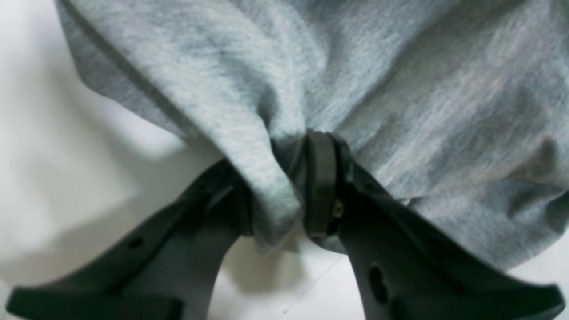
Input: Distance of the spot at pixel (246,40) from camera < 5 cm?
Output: no
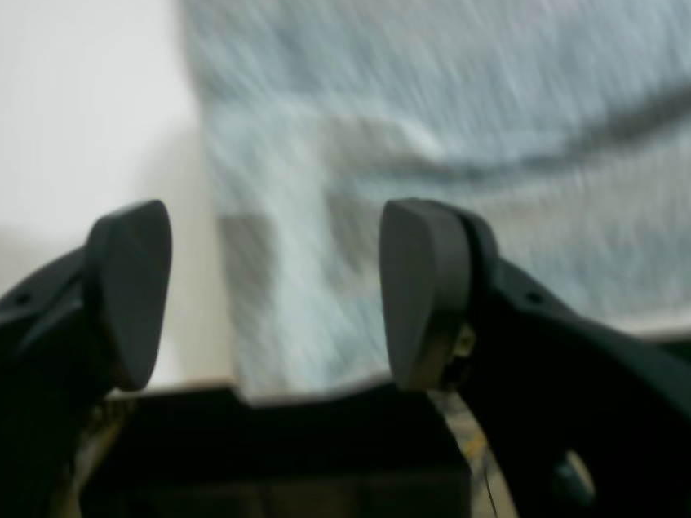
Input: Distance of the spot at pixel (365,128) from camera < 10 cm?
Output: no
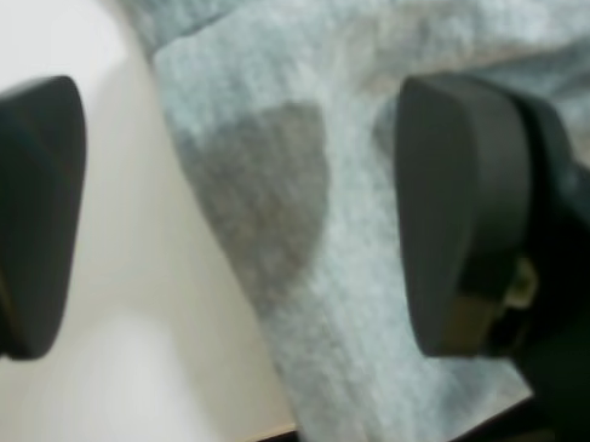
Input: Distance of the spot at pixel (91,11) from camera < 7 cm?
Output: no
